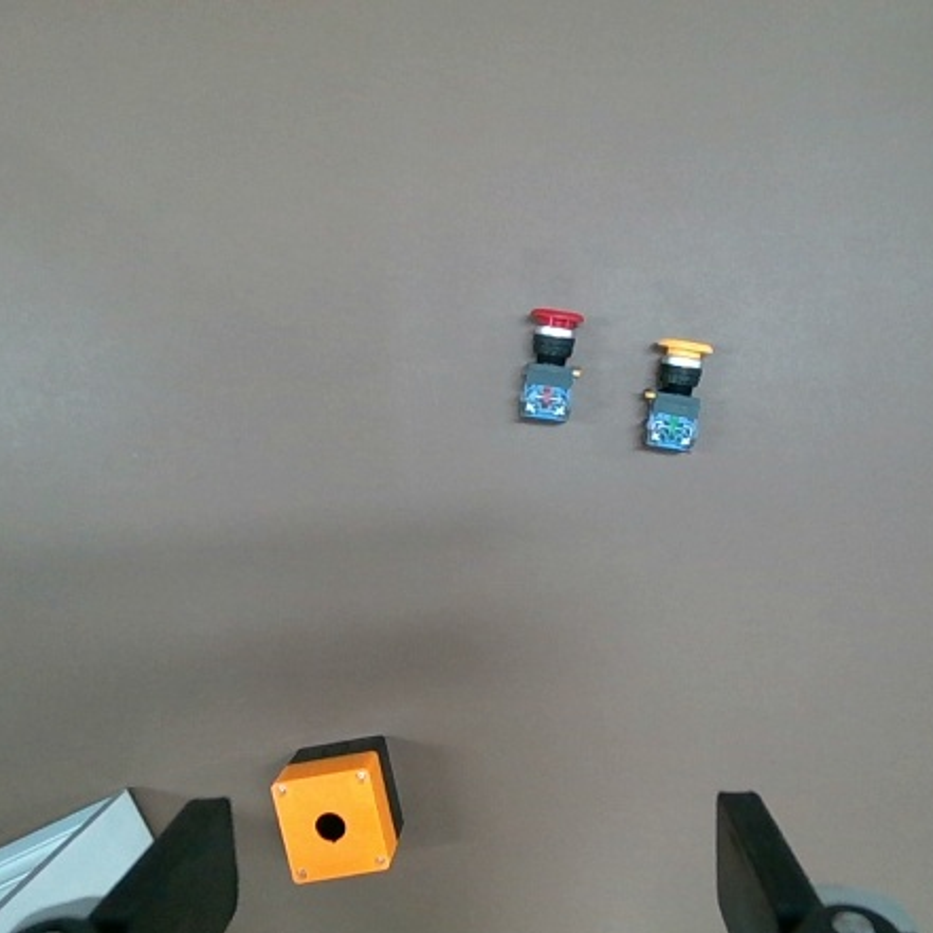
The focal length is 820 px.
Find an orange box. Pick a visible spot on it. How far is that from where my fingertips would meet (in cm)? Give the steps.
Where the fingertips would meet: at (475, 809), depth ≈ 16.4 cm
Orange box: at (335, 794), depth ≈ 57.9 cm
Ahead = object depth − fingertip depth = 57.9 − 16.4 = 41.5 cm
Right of the fingertips ≈ -12.7 cm
Down from the fingertips ≈ 14.1 cm
Total distance = √(ahead² + right² + down²) = √(41.5² + (-12.7)² + 14.1²) = 45.6 cm
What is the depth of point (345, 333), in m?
0.60
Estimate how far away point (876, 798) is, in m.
0.64
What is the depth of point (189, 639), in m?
0.63
